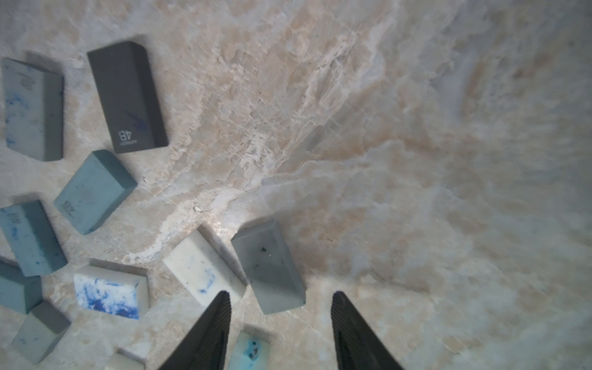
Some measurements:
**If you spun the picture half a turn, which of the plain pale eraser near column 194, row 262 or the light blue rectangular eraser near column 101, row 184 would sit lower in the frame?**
The light blue rectangular eraser

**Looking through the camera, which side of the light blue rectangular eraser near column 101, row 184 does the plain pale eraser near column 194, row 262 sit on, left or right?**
Right

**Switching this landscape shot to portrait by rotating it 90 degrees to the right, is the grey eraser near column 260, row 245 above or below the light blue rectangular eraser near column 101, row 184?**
Below

